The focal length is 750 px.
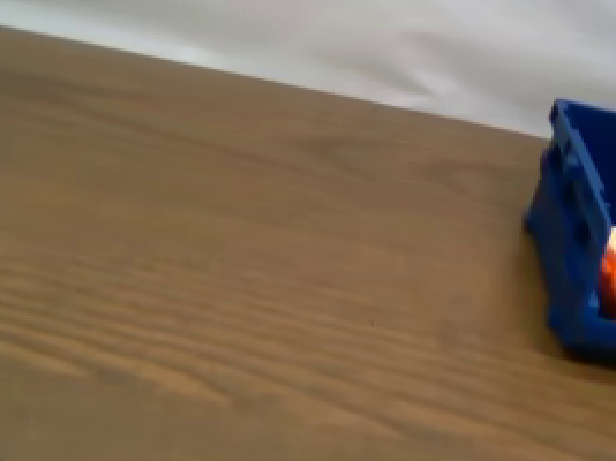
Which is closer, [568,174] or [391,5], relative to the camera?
[568,174]

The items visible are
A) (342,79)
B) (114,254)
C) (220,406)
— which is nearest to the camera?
(220,406)

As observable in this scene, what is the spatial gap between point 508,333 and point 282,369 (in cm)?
12.7

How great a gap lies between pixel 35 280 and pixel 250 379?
0.120 m

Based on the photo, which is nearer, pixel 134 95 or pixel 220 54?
pixel 134 95

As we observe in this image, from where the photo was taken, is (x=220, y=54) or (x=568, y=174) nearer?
(x=568, y=174)

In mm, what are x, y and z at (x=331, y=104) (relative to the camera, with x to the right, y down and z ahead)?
(20, -101, 601)

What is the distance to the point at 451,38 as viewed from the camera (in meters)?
0.571

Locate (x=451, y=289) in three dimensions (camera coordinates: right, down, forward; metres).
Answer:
(0.081, 0.033, 0.417)

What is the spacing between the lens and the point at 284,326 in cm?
37.2

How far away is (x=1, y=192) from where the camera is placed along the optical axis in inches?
17.03

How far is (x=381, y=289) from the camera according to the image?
408 mm

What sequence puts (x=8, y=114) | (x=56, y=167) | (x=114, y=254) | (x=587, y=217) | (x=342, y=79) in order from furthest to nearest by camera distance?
(x=342, y=79) > (x=8, y=114) > (x=56, y=167) > (x=114, y=254) > (x=587, y=217)

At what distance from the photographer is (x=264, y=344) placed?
0.360m

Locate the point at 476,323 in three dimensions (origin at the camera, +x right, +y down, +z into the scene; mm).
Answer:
(90, 50, 393)

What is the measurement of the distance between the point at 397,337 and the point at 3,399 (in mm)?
182

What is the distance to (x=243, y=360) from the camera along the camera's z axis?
349 mm

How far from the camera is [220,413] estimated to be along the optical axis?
32.0cm

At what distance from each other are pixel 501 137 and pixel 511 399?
301 mm

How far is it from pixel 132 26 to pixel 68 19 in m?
0.054

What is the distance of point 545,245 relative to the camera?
0.430 metres

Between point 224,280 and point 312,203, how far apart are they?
9.8 centimetres

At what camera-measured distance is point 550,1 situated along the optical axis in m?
0.543
